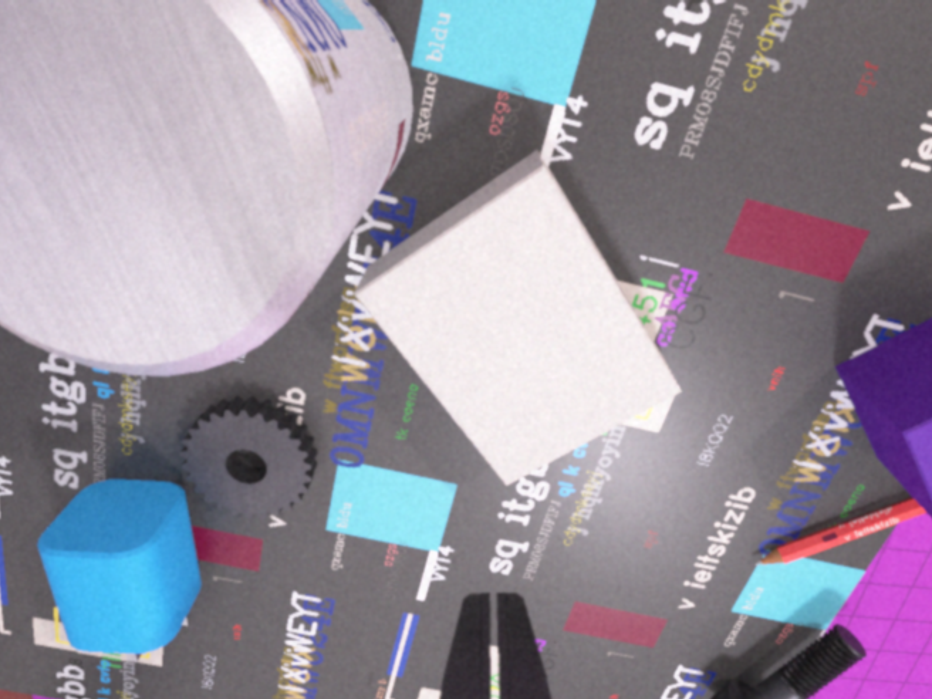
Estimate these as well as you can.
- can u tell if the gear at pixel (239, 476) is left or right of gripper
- Left
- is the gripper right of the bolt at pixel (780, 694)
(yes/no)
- No
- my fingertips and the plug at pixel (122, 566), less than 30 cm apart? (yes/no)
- Yes
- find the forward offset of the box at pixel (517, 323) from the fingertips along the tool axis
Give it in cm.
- 9.9 cm
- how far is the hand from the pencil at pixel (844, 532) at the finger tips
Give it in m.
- 0.202 m
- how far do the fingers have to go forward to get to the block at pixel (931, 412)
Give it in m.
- 0.084 m
